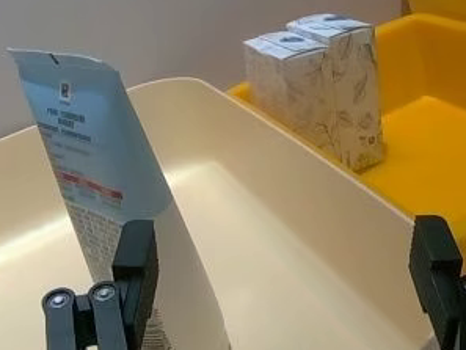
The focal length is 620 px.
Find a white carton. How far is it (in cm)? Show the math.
Position in the image: (350, 43)
Edges: (325, 15), (382, 158)
Apparent span = √((382 − 325)² + (158 − 15)²) = 154 px
Real span ≈ 10.5 cm
Depth = focal length × real span / apparent span = 620 × 10.5 / 154 = 42.3 cm
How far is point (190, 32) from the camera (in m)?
0.482
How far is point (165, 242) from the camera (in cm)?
24.1
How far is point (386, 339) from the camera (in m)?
0.291
